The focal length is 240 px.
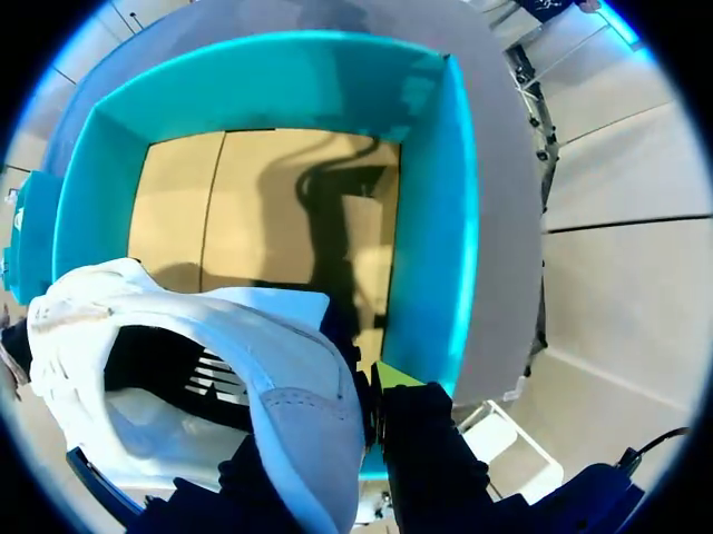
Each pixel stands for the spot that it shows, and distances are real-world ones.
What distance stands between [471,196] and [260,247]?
200 mm

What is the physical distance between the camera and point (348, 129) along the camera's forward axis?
22.8 cm

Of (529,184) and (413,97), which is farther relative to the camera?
(529,184)

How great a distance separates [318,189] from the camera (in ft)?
0.770

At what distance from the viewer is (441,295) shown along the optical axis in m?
0.129

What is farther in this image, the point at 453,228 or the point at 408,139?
the point at 408,139

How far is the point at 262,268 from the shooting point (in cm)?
22.9

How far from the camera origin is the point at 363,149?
23.7cm

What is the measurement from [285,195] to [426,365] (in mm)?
206

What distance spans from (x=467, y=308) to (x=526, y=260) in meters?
0.242

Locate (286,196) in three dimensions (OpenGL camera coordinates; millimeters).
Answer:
(-71, 80, -232)

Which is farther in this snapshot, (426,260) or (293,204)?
(293,204)

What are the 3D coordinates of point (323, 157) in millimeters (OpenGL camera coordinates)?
(-34, 125, -234)

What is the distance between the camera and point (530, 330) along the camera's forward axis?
27.2 cm

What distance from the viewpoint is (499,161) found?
256 mm

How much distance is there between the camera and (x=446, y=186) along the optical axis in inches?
5.14

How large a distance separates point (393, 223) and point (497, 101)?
0.981 ft

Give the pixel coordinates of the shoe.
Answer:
[279,388]
